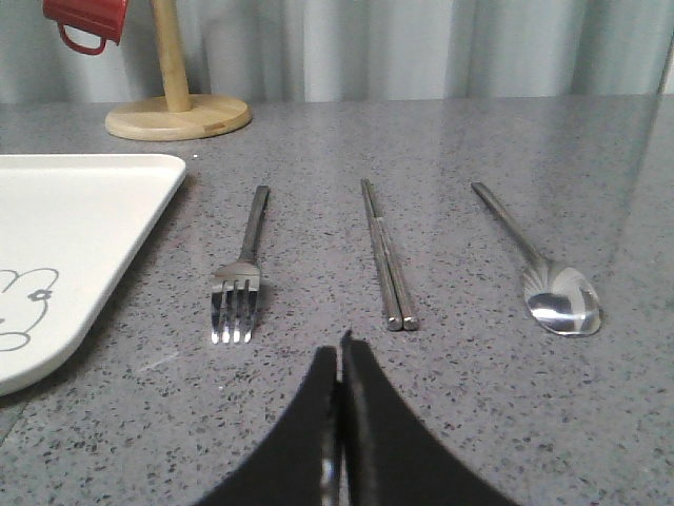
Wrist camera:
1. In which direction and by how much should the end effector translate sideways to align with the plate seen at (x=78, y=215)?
Left 17.9 cm.
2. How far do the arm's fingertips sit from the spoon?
17.9 cm.
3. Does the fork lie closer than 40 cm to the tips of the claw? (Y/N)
Y.
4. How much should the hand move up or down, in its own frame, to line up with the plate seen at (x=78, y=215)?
Down 3.8 cm.
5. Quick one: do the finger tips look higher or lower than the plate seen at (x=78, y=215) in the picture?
Lower.
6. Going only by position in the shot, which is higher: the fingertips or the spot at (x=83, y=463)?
The fingertips.
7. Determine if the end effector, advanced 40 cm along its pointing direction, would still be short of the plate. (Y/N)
N.
